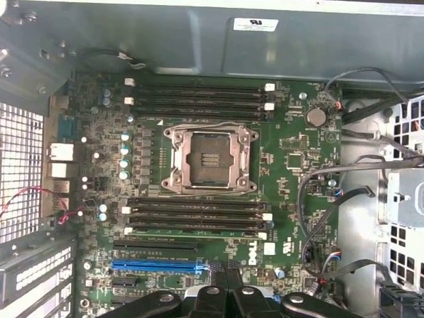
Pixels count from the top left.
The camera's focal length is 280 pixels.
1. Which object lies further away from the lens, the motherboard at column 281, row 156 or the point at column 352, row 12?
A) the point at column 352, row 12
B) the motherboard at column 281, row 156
B) the motherboard at column 281, row 156
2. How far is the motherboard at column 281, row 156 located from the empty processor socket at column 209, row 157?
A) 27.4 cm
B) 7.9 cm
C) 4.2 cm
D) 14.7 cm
B) 7.9 cm
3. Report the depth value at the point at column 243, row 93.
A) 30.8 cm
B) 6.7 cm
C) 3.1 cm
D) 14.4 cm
A) 30.8 cm
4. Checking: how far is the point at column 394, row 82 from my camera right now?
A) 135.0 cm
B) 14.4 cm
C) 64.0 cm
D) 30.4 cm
D) 30.4 cm
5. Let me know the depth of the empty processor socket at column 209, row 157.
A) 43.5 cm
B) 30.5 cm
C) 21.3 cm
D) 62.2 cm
B) 30.5 cm
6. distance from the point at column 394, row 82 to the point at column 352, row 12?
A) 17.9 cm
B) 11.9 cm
A) 17.9 cm
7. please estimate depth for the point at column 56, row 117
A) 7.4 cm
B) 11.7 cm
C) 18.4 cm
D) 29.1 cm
D) 29.1 cm
